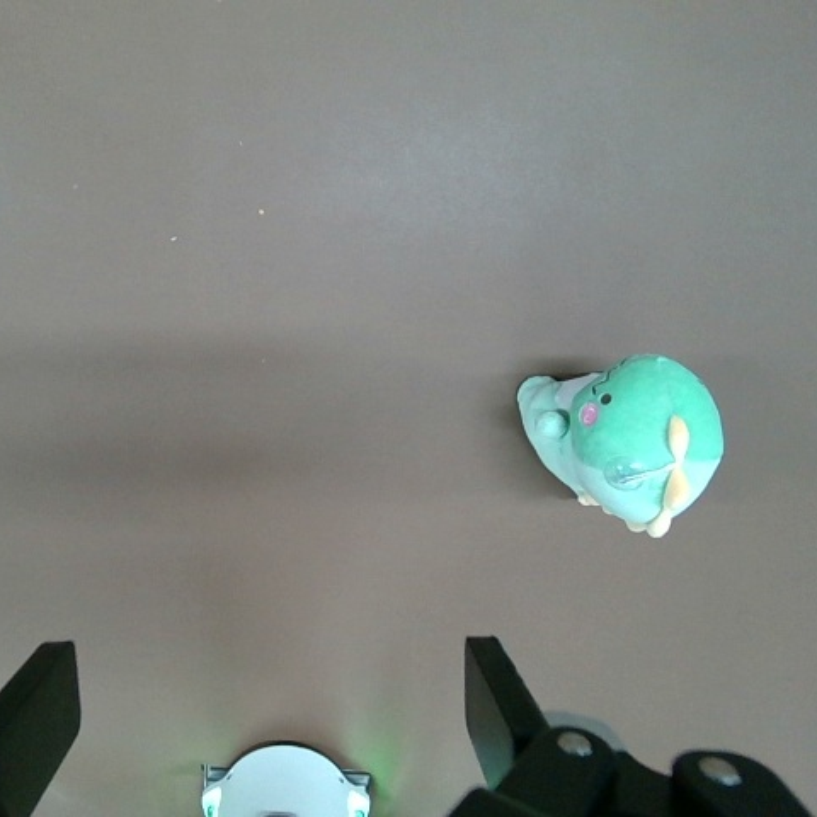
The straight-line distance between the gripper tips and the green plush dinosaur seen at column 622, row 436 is 37.5 centimetres.
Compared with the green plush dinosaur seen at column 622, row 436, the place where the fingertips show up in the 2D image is lower.
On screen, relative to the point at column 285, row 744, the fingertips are higher.
